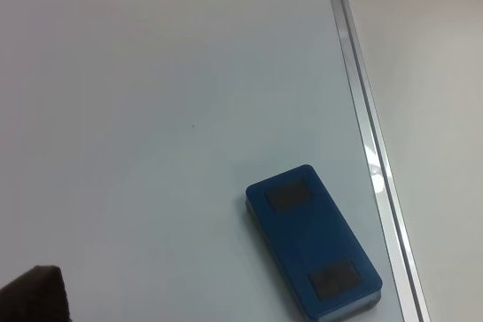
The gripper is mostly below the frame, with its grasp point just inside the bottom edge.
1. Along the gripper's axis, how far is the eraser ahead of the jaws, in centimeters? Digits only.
21.8
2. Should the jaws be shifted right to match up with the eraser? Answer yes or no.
Yes.
